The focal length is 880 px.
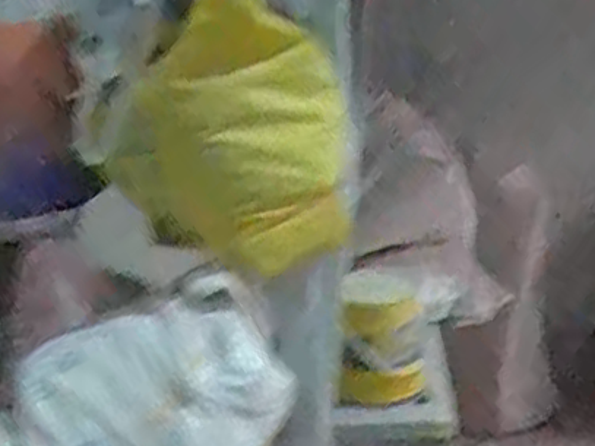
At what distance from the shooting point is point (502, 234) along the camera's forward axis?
5.925 feet

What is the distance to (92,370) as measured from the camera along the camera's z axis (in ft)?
2.660

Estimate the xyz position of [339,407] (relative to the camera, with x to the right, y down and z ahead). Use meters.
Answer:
(0.050, 0.217, 1.027)

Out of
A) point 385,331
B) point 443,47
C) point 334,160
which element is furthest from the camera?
point 443,47

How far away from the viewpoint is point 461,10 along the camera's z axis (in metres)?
1.672

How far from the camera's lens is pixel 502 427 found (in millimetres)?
1793

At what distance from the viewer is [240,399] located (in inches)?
32.30

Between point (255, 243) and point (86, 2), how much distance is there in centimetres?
26.2

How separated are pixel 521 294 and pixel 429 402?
0.761 m

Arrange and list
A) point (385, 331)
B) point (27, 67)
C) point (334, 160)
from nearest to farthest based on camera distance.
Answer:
point (27, 67) → point (334, 160) → point (385, 331)

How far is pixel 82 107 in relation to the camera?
78.5 centimetres

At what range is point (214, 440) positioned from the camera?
810 mm

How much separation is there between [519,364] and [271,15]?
1.216m

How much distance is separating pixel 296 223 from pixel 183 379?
0.180 meters

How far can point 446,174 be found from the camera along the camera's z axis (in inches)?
54.62

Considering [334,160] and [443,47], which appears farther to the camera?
[443,47]

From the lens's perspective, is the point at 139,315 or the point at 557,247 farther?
the point at 557,247

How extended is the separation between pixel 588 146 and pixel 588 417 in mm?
553

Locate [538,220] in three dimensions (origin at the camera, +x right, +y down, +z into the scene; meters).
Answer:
(0.496, -0.006, 1.811)

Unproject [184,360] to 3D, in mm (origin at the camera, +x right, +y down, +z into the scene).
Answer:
(-105, 128, 814)

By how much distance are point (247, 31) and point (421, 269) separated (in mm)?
565

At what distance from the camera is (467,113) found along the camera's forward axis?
173.4cm

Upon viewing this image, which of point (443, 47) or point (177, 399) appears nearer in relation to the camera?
point (177, 399)
